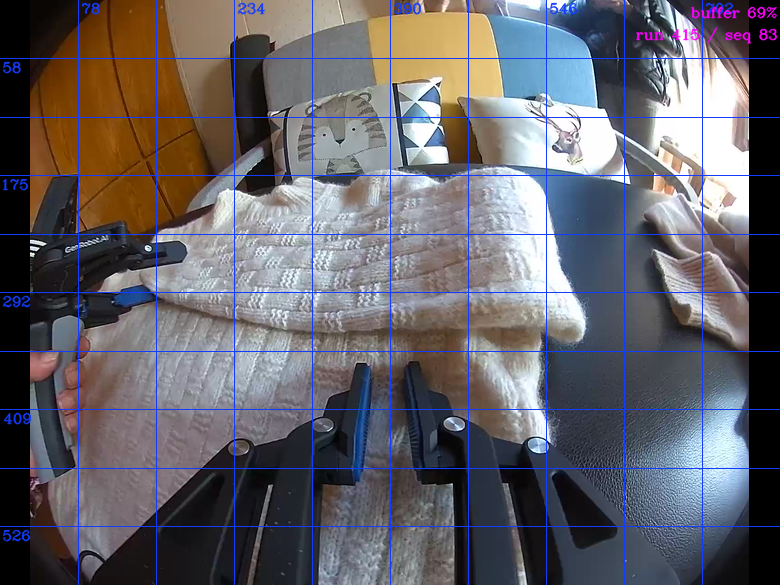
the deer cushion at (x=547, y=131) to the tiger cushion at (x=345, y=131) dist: 54 centimetres
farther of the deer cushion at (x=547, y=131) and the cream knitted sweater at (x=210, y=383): The deer cushion
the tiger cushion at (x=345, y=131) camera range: 63 centimetres
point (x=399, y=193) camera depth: 21 centimetres
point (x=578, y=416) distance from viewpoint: 10 centimetres
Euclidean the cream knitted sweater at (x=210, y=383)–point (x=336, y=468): 12 centimetres
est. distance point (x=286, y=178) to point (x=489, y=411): 78 centimetres
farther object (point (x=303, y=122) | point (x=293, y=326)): Point (x=303, y=122)
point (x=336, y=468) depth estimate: 6 centimetres
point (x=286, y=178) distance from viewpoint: 70 centimetres
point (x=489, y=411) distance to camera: 10 centimetres
